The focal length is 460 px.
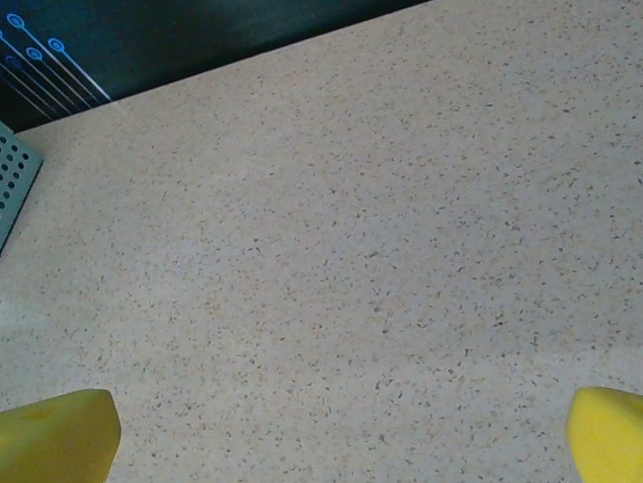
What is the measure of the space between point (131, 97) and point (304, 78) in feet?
0.839

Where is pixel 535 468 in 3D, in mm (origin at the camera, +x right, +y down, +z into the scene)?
(115, 122, 237)

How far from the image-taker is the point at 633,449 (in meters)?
0.072

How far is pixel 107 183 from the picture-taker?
0.518 meters

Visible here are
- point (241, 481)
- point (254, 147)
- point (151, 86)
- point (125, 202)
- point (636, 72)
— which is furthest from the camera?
point (151, 86)

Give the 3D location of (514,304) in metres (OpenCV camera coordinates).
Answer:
(0.122, 0.040, 0.283)

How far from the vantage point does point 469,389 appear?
269 millimetres

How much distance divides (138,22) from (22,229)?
10.88 inches

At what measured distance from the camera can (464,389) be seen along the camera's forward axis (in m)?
0.270

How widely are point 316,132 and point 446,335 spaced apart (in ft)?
0.749

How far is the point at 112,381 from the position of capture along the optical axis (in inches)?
14.86

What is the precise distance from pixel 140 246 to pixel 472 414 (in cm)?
33.5

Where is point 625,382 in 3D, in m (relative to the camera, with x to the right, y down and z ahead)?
(0.166, 0.077, 0.240)

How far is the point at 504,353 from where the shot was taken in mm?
271

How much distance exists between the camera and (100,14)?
1.669 feet

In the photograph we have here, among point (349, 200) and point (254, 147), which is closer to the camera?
point (349, 200)

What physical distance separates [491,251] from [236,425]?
213 mm

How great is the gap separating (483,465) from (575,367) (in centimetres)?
7.6

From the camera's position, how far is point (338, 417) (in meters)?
0.291

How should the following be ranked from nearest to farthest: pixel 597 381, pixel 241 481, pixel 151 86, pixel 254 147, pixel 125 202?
pixel 597 381 < pixel 241 481 < pixel 254 147 < pixel 125 202 < pixel 151 86

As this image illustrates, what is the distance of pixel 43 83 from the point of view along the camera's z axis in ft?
1.965

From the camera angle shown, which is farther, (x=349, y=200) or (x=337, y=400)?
(x=349, y=200)
